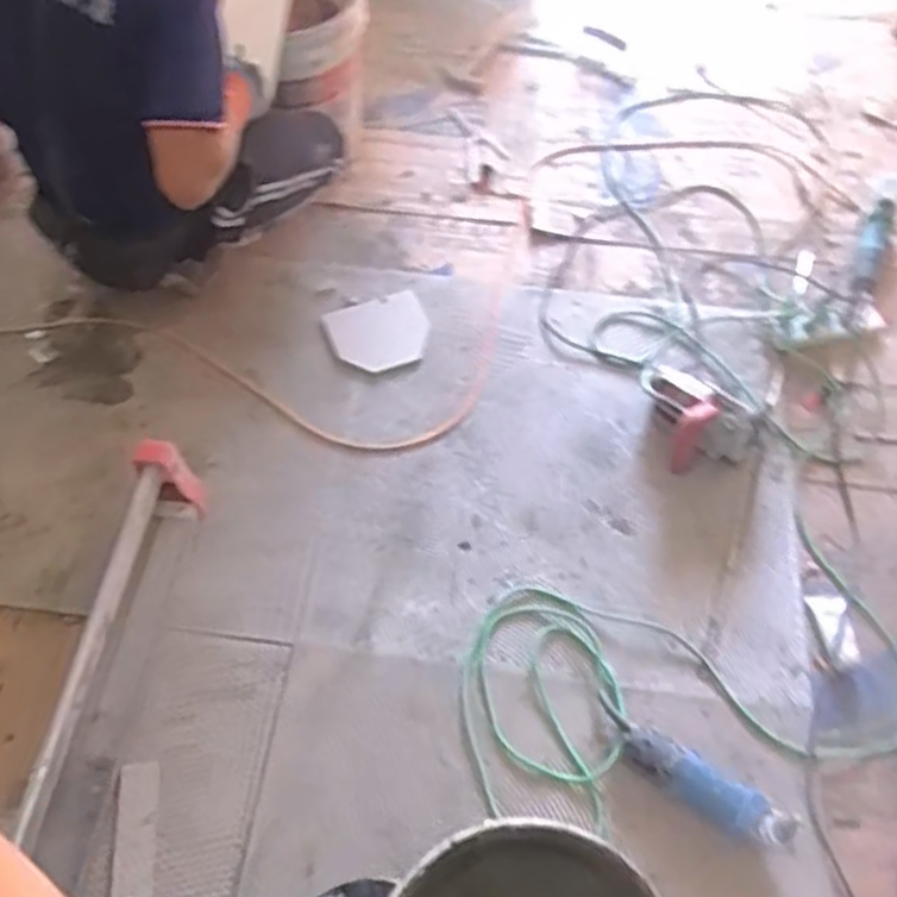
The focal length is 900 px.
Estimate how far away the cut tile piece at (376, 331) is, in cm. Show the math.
Edges: (332, 350), (429, 320)
Actual size ~ 18.3 cm
Size in the image = sqrt((429 - 332)**2 + (350 - 320)**2) = 102 px
Depth = focal length * actual size / size in the image = 900 * 18.3 / 102 = 161.5 cm
